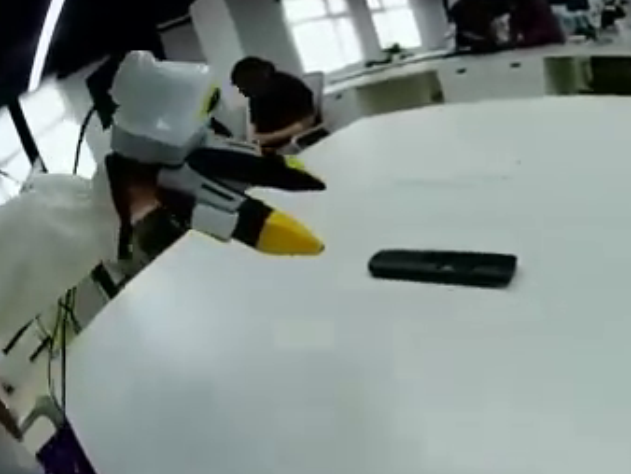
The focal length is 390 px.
**Question:** What distance is the surface at (351, 252) from the camera at? No need to be exact. Reply in plain English.
**Answer:** About 47 centimetres.

**Question:** What distance is the surface at (549, 165) from the camera at? No need to be exact. Reply in plain English.
**Answer:** About 49 centimetres.

**Question:** What distance is the surface at (504, 473) from the camera at? No need to be exact. Reply in plain English.
**Answer:** About 17 centimetres.

**Question:** What distance is the surface at (555, 422) from the camera at? No need to be exact. Reply in plain English.
**Answer:** About 18 centimetres.

